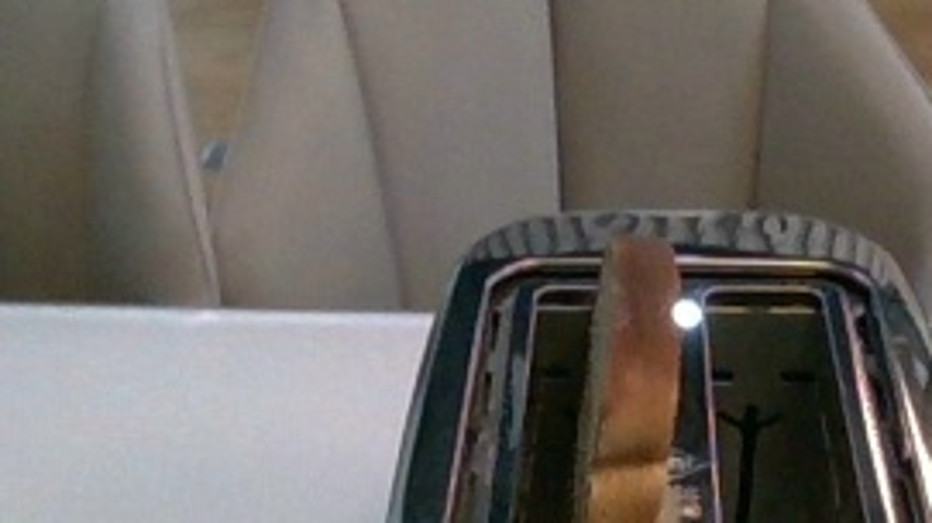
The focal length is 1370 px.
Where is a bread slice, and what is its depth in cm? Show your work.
Position in the image: (627, 428)
Endpoints: (583, 420), (672, 430)
Size in the image = sqrt((672 - 583)^2 + (430 - 420)^2) = 90 px
True size ≈ 2.2 cm
Depth = focal length * true size / size in the image = 1370 * 2.2 / 90 = 33.5 cm
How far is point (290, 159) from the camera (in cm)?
85.0
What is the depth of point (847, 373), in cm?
39.6
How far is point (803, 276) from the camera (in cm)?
44.1
